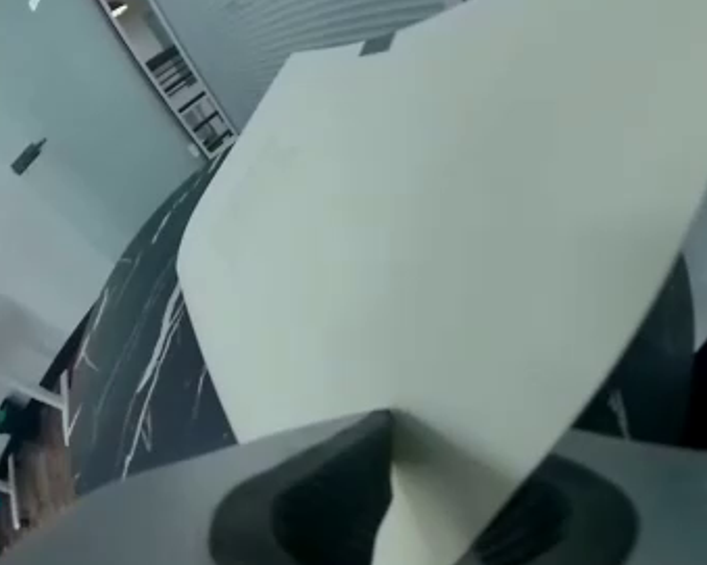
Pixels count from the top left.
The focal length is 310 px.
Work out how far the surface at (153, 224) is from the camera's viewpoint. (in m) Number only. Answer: 0.566
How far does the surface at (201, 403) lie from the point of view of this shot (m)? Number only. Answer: 0.288
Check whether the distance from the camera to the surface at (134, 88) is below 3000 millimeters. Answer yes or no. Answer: yes
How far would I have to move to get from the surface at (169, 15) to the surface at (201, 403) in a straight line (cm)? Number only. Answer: 126.4
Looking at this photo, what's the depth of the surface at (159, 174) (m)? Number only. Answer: 1.783
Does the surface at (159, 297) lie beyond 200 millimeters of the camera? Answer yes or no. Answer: yes
